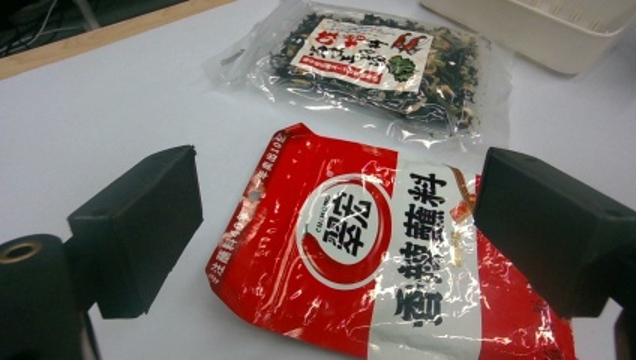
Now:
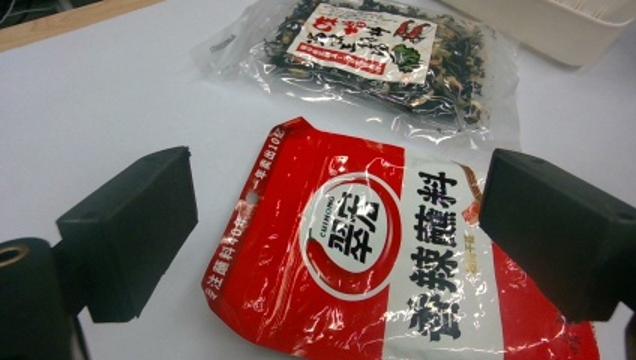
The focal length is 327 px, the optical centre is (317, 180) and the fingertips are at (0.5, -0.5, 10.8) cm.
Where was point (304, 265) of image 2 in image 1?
[300, 257]
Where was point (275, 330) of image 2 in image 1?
[270, 313]
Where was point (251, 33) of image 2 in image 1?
[258, 47]
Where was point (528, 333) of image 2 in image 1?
[505, 323]
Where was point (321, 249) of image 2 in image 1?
[316, 243]
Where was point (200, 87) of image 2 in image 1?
[210, 97]
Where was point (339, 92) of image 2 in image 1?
[338, 100]
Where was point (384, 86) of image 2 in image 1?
[380, 94]
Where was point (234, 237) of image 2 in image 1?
[237, 230]
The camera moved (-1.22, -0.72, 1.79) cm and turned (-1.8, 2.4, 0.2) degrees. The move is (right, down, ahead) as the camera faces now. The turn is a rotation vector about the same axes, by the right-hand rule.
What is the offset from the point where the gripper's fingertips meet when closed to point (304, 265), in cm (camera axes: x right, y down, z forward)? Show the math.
In image 1: (300, 257)
Lens distortion: small
With the camera's turn undone = (300, 257) rotated by (1.8, -2.4, -0.2) degrees = (287, 247)
Shift in y = 247 − 265 = -18 px
Pixels from centre = 247 − 180 = 67 px
Depth = (focal length × move down − pixels from centre × move ahead) ÷ shift = (327 × (-0.72) − 67 × 1.79) ÷ (-18) = (-235.44 − 119.93) ÷ (-18) = -355.37 ÷ (-18) = 19.7 cm
Right of the camera = (x − centre x) × depth ÷ focal length = (304 − 317) × 19.7 ÷ 327 = -0.8 cm
Down from the camera = (y − centre y) × depth ÷ focal length = (265 − 180) × 19.7 ÷ 327 = 5.1 cm
Offset = (right, down, depth) − fingertips = (-0.8, 5.1, 19.7) − (0.5, -0.5, 10.8) = (-1.3, 5.6, 8.9) cm
Between the fingers? no
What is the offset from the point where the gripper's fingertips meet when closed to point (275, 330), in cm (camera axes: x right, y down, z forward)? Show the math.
In image 1: (270, 313)
Lens distortion: small
With the camera's turn undone = (270, 313) rotated by (1.8, -2.4, -0.2) degrees = (257, 302)
Shift in y = 302 − 330 = -28 px
Pixels from centre = 302 − 180 = 122 px
Depth = (focal length × move down − pixels from centre × move ahead) ÷ shift = (327 × (-0.72) − 122 × 1.79) ÷ (-28) = (-235.44 − 218.38) ÷ (-28) = -453.82 ÷ (-28) = 16.2 cm
Right of the camera = (x − centre x) × depth ÷ focal length = (275 − 317) × 16.2 ÷ 327 = -2.1 cm
Down from the camera = (y − centre y) × depth ÷ focal length = (330 − 180) × 16.2 ÷ 327 = 7.4 cm
Offset = (right, down, depth) − fingertips = (-2.1, 7.4, 16.2) − (0.5, -0.5, 10.8) = (-2.6, 7.9, 5.4) cm
Between the fingers? no
